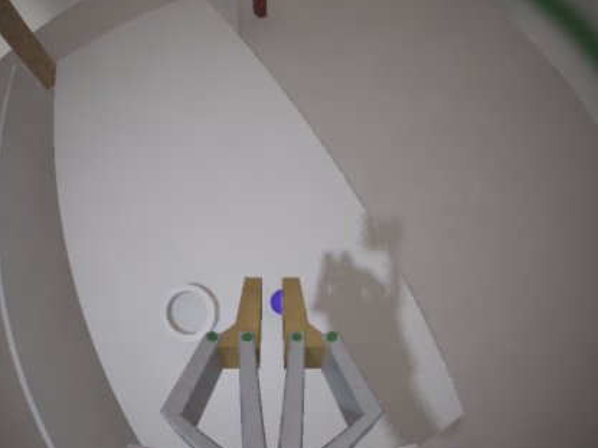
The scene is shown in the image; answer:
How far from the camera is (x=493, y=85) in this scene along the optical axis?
188.3 cm

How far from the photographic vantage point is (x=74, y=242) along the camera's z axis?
1.549 feet

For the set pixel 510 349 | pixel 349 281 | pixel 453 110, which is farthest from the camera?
pixel 453 110

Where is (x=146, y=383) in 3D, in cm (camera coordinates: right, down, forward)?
(-27.6, 29.2, 40.5)

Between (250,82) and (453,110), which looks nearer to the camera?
(250,82)

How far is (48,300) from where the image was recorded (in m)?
0.459

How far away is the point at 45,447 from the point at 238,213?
2013mm

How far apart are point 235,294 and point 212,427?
25.3cm

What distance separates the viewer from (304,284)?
48.6 centimetres

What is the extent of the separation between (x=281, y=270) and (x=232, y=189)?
0.181 m

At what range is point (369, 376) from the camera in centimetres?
44.3

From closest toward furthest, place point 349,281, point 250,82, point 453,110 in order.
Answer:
1. point 349,281
2. point 250,82
3. point 453,110

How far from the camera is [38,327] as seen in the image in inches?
15.15

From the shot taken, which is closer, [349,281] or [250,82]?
[349,281]

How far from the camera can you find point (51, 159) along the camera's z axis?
68.8cm

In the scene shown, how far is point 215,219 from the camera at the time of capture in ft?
1.673

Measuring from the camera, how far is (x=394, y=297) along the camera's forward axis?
19.26 inches

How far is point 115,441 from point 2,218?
58.6 centimetres

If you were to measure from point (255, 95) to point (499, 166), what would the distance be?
1.790 meters

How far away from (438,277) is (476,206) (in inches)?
20.96

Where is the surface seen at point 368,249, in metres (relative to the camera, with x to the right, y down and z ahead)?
(0.128, 0.047, 0.513)

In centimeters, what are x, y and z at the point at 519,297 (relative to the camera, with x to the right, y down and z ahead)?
(136.5, 42.1, 133.3)
